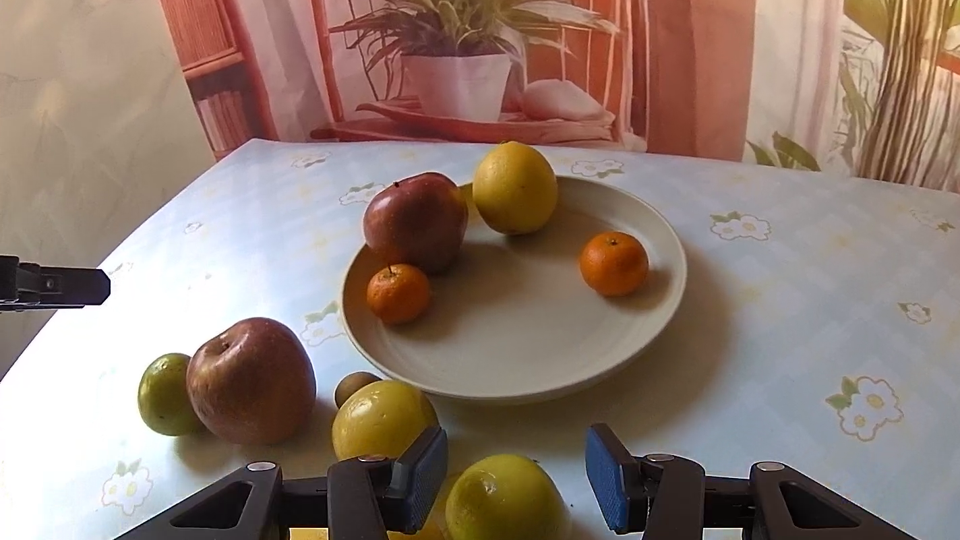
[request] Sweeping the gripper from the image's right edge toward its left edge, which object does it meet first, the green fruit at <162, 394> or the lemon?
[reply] the lemon
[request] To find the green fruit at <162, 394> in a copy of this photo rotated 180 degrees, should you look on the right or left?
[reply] right
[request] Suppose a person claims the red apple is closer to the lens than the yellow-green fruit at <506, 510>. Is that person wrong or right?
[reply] wrong
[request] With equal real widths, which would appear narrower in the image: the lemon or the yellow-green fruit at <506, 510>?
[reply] the lemon
